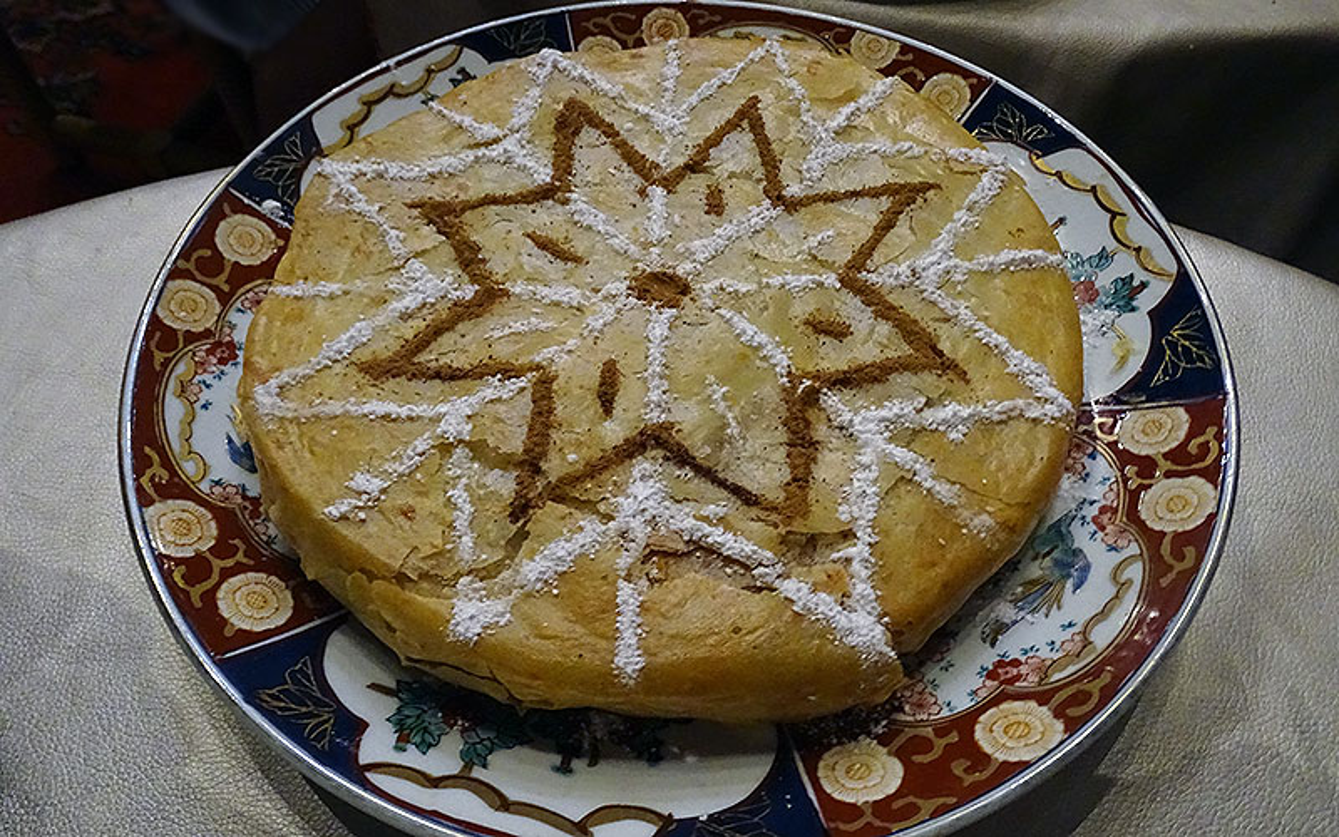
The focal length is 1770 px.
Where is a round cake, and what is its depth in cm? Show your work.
Location: (663, 380)
Endpoints: (241, 400), (1078, 354)
Span in pixels = sqrt((1078 - 241)^2 + (400 - 354)^2) = 838 px
Physical span ≈ 28.0 cm
Distance = focal length * physical span / span in pixels = 1770 * 28.0 / 838 = 59.1 cm
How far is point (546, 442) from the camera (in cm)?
57.5
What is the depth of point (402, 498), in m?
0.566
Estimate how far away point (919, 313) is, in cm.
60.9
